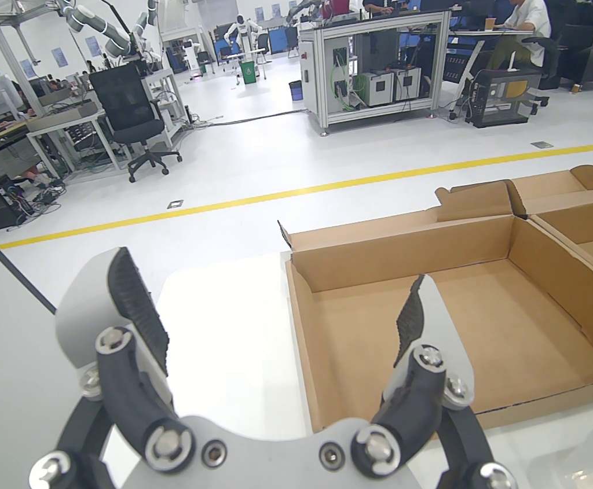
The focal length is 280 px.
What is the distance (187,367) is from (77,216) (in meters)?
2.72

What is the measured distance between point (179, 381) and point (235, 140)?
10.841 ft

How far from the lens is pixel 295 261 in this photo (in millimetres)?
385

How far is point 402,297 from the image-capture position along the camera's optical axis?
377 mm

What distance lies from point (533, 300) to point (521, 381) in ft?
0.40

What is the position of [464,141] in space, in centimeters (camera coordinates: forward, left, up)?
(241.5, -139.4, 85.5)

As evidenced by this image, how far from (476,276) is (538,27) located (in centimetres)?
333.4

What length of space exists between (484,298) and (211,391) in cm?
35.8

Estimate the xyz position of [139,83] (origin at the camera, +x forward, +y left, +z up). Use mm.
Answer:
(2684, 1573, 1637)

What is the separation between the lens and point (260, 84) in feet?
18.49

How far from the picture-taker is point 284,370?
1.047 feet

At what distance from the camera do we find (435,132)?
2.65 metres

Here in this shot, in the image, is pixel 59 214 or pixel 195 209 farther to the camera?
pixel 59 214

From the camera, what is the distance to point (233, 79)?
6190 millimetres

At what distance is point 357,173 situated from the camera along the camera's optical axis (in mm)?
2218

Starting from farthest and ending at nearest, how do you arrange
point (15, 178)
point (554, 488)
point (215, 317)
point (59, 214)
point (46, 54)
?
point (46, 54), point (15, 178), point (59, 214), point (215, 317), point (554, 488)

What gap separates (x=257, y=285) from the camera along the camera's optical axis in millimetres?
431

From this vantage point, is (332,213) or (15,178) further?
(15,178)

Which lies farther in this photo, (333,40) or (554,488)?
(333,40)

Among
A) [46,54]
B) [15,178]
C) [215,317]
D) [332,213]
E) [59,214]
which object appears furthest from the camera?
[46,54]

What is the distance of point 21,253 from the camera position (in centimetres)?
192.8

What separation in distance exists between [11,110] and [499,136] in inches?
189.66

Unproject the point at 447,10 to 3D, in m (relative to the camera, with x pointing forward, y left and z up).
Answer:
(2.447, -1.301, 2.021)
